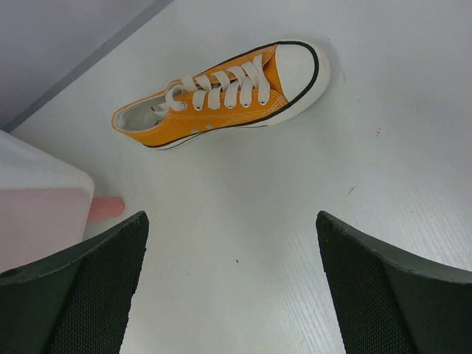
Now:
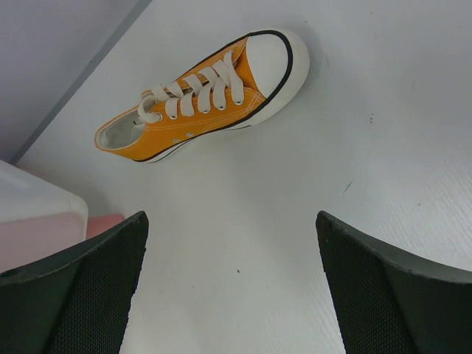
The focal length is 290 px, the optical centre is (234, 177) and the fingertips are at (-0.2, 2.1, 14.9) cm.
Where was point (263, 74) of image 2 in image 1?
[289, 80]
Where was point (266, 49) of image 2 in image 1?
[295, 57]
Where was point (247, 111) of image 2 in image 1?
[268, 112]
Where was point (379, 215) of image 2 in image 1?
[375, 219]
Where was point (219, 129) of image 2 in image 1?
[237, 125]
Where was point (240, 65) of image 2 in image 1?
[268, 68]
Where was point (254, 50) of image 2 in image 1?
[283, 57]
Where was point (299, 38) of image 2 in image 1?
[323, 53]
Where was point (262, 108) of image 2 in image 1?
[283, 111]
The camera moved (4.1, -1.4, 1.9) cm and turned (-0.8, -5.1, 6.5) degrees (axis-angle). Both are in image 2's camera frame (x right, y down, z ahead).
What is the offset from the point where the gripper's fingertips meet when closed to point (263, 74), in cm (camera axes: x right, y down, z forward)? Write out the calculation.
Same point in image 1: (289, 80)
Lens distortion: small
With the camera's turn undone = (289, 80) rotated by (0.8, 5.1, -6.5) degrees = (305, 66)
Shift in x = 305 − 263 = 42 px
Pixels from centre = 305 − 234 = 71 px
Depth = (focal length × move right − pixels from centre × move ahead) ÷ shift = (290 × 4.1 − 71 × 1.9) ÷ 42 = (1189 − 134.9) ÷ 42 = 1054.1 ÷ 42 = 25.1 cm
Right of the camera = (x − centre x) × depth ÷ focal length = (263 − 234) × 25.1 ÷ 290 = 2.5 cm
Down from the camera = (y − centre y) × depth ÷ focal length = (74 − 177) × 25.1 ÷ 290 = -8.9 cm
From the fingertips = (right, down, depth) − fingertips = (2.5, -8.9, 25.1) − (-0.2, 2.1, 14.9) = (2.7, -11.0, 10.2) cm
Between the fingers? no
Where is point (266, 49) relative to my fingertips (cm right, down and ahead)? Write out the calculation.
Same point in image 1: (295, 57)
Lens distortion: small
With the camera's turn undone = (295, 57) rotated by (0.8, 5.1, -6.5) degrees = (308, 42)
Shift in x = 308 − 266 = 42 px
Pixels from centre = 308 − 234 = 74 px
Depth = (focal length × move right − pixels from centre × move ahead) ÷ shift = (290 × 4.1 − 74 × 1.9) ÷ 42 = (1189 − 140.6) ÷ 42 = 1048.4 ÷ 42 = 25.0 cm
Right of the camera ≈ 2.8 cm
Down from the camera ≈ -11.2 cm
From the fingertips = (right, down, depth) − fingertips = (2.8, -11.2, 25.0) − (-0.2, 2.1, 14.9) = (3.0, -13.3, 10.1) cm
Between the fingers? no
